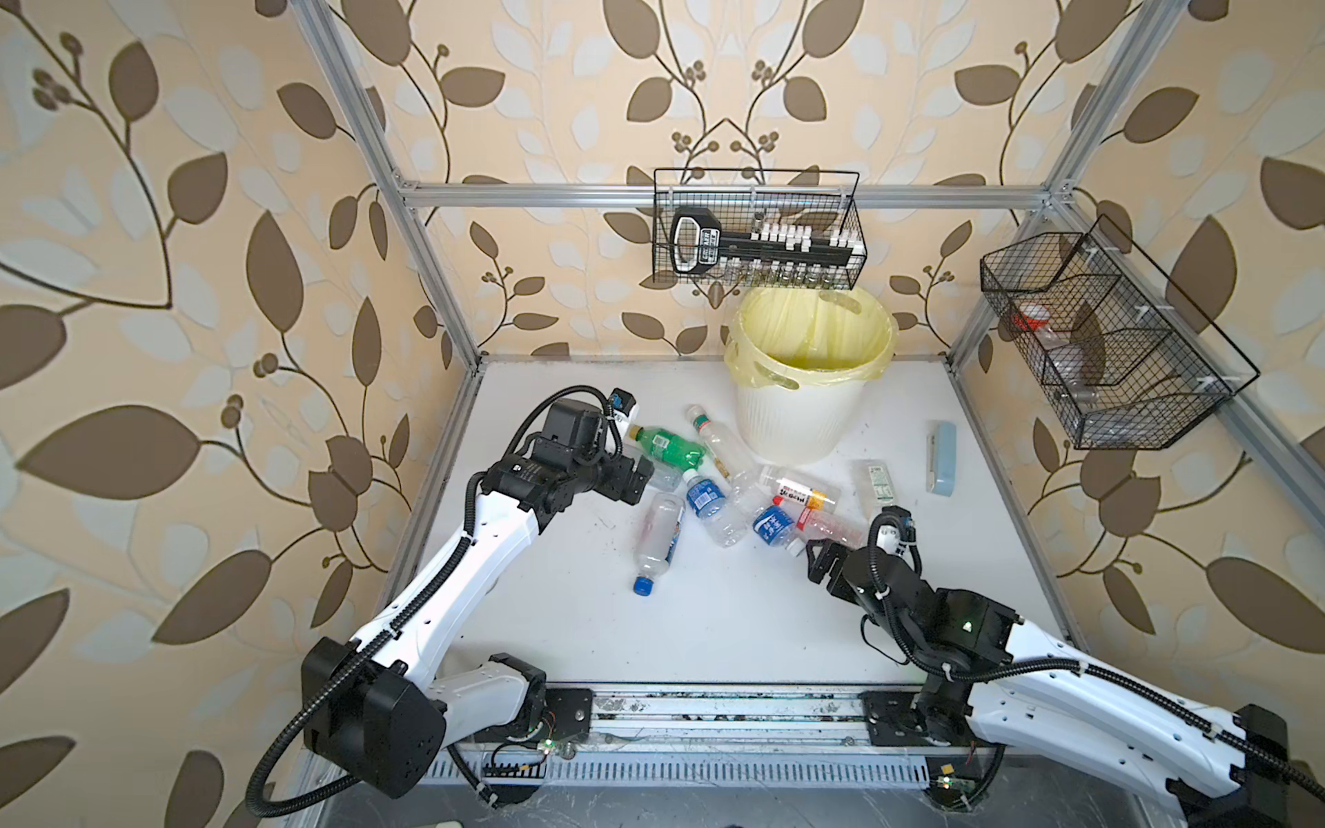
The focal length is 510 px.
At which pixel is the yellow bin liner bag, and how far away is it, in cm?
(791, 338), 106.0 cm
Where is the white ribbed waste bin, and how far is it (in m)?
(798, 426), 0.929 m
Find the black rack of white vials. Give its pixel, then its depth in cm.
(808, 254), 83.1 cm
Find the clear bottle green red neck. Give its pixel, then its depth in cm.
(722, 447), 102.6 cm
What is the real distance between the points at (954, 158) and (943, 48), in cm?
18.3
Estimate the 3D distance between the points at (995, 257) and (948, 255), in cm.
20.0
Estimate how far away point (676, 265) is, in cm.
88.5
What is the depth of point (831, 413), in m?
0.900
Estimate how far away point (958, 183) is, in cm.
92.3
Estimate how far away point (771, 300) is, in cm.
97.7
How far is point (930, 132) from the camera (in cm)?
85.9
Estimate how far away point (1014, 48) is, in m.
0.769
